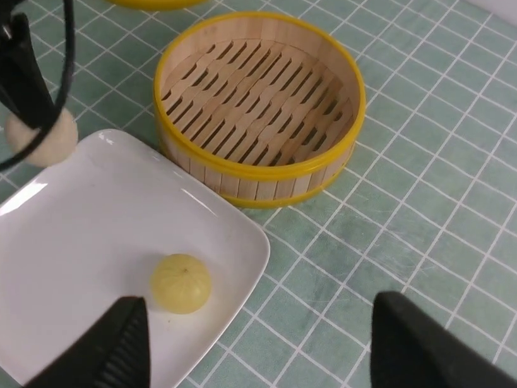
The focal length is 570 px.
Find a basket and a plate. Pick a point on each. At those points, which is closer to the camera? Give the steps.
Basket: at (261, 97), depth ~ 64.1 cm
Plate: at (62, 253), depth ~ 55.0 cm
Depths: 55.0 < 64.1
Closer to the camera: plate
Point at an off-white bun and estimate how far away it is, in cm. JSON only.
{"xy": [56, 147], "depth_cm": 46.9}
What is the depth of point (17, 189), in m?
0.594
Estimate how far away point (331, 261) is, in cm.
56.5
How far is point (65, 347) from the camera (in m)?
0.503
